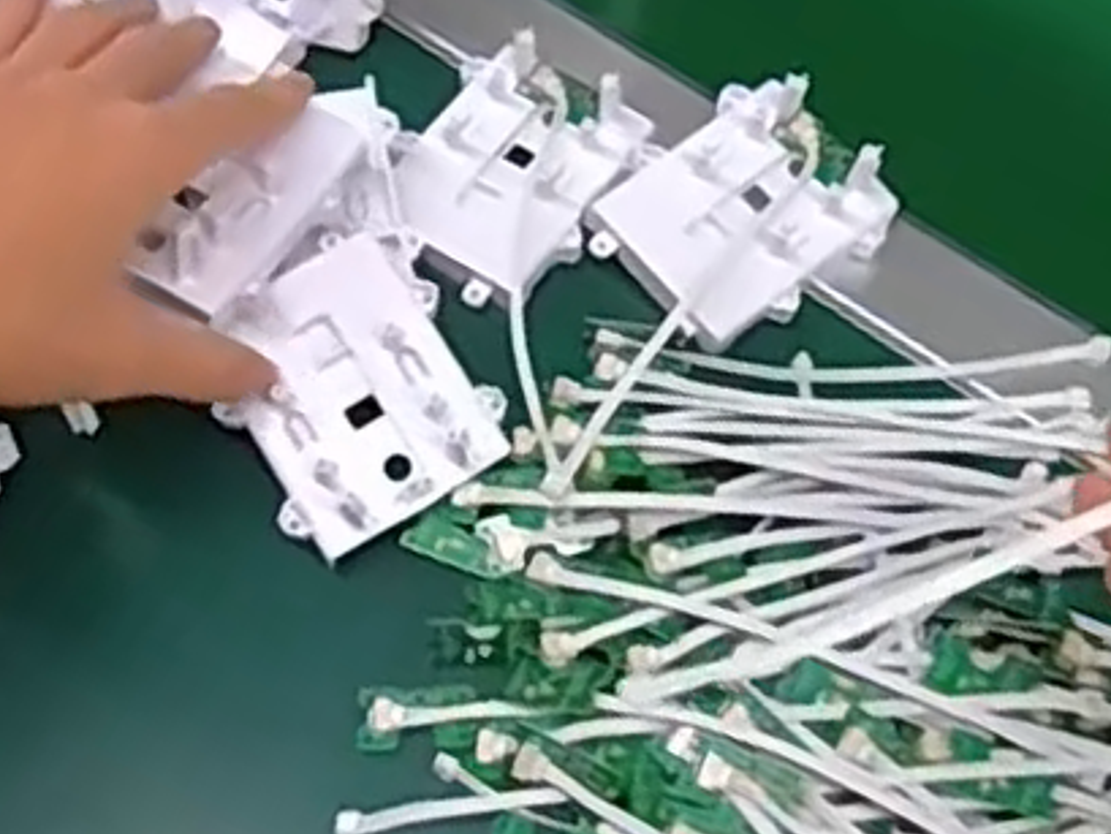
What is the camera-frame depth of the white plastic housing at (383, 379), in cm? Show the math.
Edges: (281, 274), (428, 510)
Real span parallel to the image plane ≈ 7.9 cm
Span in pixels = sqrt((428 - 281)^2 + (510 - 274)^2) = 278 px
Focal length ≈ 1560 px
Depth = focal length * real span / span in pixels = 1560 * 7.9 / 278 = 44.3 cm
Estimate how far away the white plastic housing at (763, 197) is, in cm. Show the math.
Edges: (681, 318), (878, 149)
Real span parallel to the image plane ≈ 8.2 cm
Span in pixels = sqrt((878 - 681)^2 + (318 - 149)^2) = 260 px
Depth = focal length * real span / span in pixels = 1560 * 8.2 / 260 = 49.2 cm
